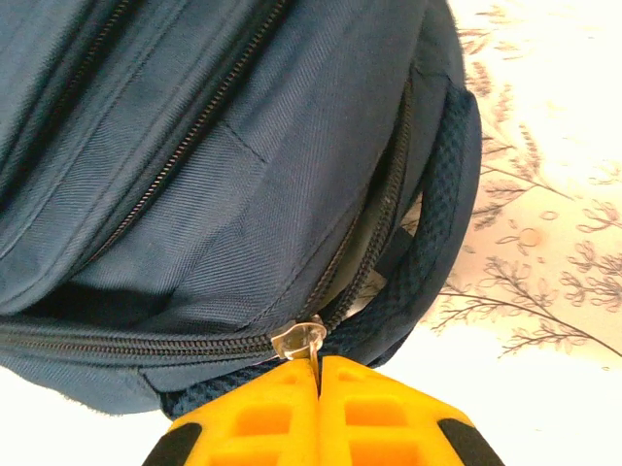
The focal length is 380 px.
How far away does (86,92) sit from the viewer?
84 millimetres

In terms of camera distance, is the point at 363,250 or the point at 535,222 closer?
the point at 363,250

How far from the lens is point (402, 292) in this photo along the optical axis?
147 millimetres

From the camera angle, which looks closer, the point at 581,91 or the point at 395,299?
the point at 395,299

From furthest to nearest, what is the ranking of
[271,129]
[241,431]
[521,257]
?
[521,257]
[271,129]
[241,431]

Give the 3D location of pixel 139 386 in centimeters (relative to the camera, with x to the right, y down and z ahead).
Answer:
(-5.4, 4.8, 11.7)

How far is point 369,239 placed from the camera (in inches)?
4.80

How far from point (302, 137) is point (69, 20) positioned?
5.3 cm

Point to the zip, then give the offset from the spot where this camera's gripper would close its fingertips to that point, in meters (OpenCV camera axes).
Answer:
(135, 343), offset (-0.051, -0.005, 0.012)

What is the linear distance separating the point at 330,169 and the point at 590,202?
149 mm

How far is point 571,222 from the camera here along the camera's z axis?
6.93 inches

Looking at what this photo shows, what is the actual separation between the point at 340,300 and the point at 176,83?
7.8 cm

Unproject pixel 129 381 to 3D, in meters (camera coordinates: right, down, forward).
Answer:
(-0.056, 0.045, 0.115)

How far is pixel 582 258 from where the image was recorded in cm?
17.3

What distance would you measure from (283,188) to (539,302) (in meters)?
0.14

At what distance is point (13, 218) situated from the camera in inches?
3.60

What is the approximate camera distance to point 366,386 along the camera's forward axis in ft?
0.24

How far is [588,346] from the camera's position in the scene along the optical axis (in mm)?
168
